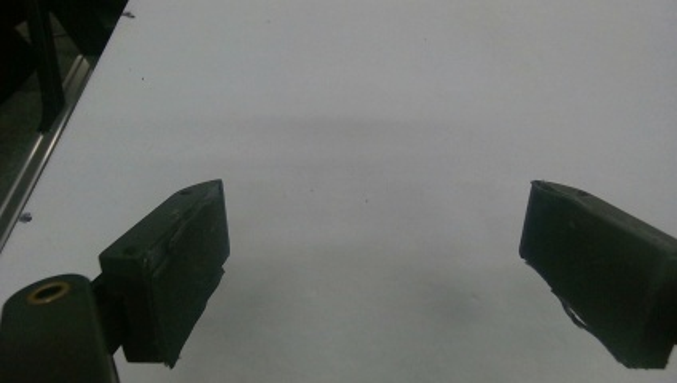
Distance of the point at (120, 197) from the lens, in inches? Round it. about 5 inches
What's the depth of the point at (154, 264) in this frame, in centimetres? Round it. about 6 centimetres
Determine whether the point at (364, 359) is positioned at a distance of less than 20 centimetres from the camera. yes
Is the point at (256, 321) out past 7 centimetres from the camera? yes
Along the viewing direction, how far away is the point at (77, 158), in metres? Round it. about 0.14 metres
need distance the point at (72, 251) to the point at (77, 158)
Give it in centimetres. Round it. about 4 centimetres
